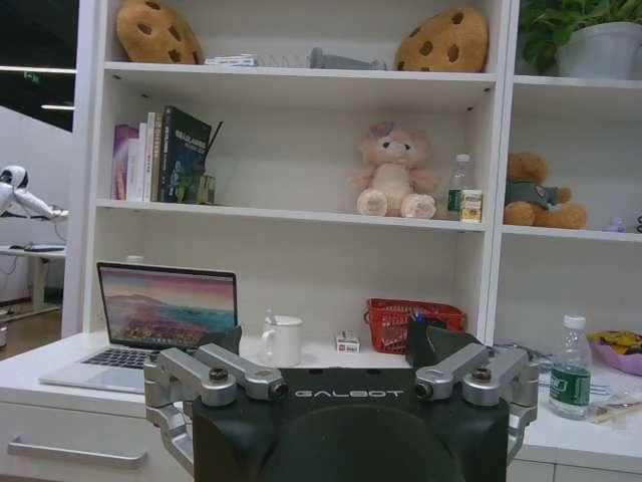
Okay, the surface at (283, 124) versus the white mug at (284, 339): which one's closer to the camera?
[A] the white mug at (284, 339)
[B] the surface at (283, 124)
[A]
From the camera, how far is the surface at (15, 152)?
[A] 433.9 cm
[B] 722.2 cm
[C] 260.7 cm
[A]
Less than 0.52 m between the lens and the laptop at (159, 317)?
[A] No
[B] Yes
[A]
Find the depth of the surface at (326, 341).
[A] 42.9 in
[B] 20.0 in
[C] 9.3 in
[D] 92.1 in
[A]
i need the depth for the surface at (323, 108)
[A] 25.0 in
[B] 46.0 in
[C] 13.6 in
[B]
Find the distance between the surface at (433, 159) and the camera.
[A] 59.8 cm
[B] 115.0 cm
[B]
